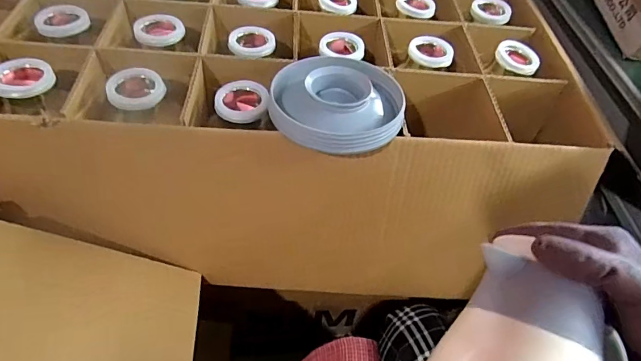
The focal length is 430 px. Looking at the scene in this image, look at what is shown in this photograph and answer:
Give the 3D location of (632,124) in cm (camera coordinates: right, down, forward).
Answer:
(47.8, -8.6, 64.2)

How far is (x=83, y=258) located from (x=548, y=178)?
1.629 feet

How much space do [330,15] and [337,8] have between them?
1.17 inches

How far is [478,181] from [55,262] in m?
0.442

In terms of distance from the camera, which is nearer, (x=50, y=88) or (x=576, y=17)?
(x=50, y=88)

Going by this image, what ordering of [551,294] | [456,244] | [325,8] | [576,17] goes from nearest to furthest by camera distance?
[551,294], [456,244], [325,8], [576,17]

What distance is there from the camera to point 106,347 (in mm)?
428

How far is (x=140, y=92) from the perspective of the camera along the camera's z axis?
0.473 m

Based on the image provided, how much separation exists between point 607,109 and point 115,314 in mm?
750

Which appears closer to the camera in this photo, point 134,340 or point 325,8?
point 134,340

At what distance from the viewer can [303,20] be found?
58.9 cm

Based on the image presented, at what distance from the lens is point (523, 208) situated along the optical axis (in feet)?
1.541

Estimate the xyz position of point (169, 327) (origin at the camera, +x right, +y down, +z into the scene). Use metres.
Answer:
(-0.160, 0.156, 0.462)

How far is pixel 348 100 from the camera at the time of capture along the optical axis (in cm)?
45.1

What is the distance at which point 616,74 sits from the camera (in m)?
0.640

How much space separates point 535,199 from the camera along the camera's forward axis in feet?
1.519

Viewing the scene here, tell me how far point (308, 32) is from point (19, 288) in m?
0.444

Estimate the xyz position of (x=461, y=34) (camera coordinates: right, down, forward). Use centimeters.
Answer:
(19.2, -19.7, 57.6)

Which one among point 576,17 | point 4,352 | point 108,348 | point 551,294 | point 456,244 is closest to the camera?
point 551,294

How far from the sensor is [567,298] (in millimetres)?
294

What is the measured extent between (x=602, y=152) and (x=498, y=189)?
4.24 inches

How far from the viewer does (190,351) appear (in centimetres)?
46.5
